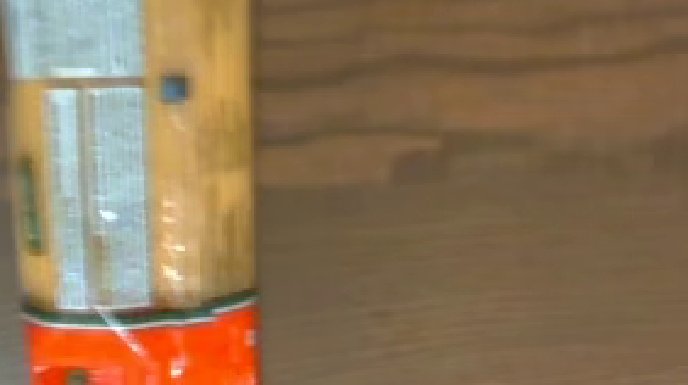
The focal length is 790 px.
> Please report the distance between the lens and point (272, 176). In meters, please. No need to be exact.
0.31 meters.
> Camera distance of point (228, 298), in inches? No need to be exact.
11 inches.
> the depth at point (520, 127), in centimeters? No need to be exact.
35 centimeters.
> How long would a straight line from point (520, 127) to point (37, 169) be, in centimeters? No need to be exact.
20 centimeters.
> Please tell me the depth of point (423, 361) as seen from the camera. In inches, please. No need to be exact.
14 inches.
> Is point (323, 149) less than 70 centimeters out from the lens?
Yes.
